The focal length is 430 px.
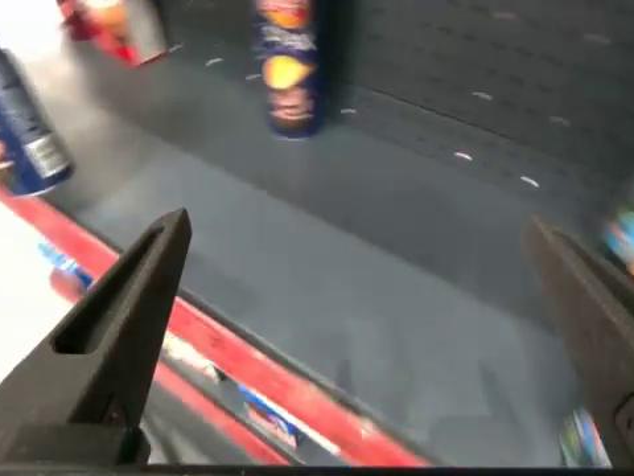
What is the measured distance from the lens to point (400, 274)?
39.1 centimetres

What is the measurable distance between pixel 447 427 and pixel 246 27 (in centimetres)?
49.8

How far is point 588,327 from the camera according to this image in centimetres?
9.0

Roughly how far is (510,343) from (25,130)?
17.58 inches

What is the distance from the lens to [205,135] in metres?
0.518

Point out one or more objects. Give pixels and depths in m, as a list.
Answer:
- standing can (288, 66): 0.447 m

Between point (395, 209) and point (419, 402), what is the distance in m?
0.195

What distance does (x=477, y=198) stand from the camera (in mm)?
448

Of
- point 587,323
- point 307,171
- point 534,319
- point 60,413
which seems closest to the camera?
point 60,413

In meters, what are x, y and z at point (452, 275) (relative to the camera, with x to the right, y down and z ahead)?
(0.123, 0.034, 0.388)

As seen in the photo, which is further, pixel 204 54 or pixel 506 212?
pixel 204 54

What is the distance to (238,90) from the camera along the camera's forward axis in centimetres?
57.1

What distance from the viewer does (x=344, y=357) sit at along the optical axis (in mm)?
342

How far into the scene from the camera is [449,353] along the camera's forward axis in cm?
34.2

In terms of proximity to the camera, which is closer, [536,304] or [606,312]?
[606,312]

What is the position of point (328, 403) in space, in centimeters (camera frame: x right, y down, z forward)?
(0.9, 12.6, 32.6)

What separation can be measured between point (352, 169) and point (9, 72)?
1.054 ft

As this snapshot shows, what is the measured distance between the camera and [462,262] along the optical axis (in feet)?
1.305
